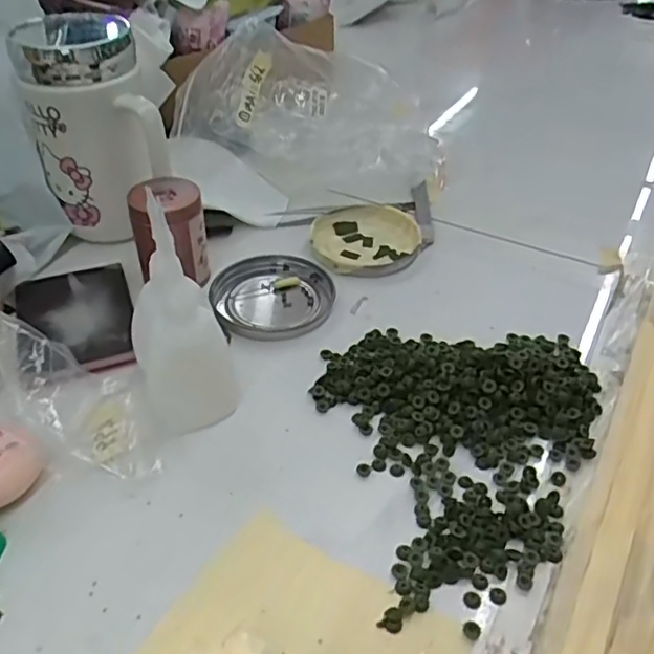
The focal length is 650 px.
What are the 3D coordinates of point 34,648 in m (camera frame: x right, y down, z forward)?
(-0.115, 0.127, 0.254)

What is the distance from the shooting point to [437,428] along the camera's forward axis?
0.34 meters

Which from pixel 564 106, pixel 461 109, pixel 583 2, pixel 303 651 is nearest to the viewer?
pixel 303 651

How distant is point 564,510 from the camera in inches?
11.99

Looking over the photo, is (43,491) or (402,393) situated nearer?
(43,491)

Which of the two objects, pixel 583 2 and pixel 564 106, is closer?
pixel 583 2

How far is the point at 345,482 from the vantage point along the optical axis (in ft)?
1.04

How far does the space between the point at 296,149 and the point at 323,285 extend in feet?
0.48

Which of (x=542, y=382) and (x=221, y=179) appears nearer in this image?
(x=542, y=382)

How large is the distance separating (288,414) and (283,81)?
318mm

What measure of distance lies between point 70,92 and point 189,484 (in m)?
0.25

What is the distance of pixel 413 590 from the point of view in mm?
272

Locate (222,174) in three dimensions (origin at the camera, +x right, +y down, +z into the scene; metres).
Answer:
(-0.085, -0.125, 0.529)

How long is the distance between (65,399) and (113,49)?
0.737 ft

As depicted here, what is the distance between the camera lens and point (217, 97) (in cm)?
50.8

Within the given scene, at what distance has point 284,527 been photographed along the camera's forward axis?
11.59 inches

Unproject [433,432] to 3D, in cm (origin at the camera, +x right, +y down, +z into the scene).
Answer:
(5.5, 5.5, 33.4)

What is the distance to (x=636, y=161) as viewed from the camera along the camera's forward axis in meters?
1.22

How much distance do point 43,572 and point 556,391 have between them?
0.863ft

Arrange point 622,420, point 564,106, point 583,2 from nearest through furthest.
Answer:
1. point 622,420
2. point 583,2
3. point 564,106

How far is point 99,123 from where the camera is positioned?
1.341 feet

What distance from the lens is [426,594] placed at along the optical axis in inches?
10.64

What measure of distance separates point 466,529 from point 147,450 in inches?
6.26
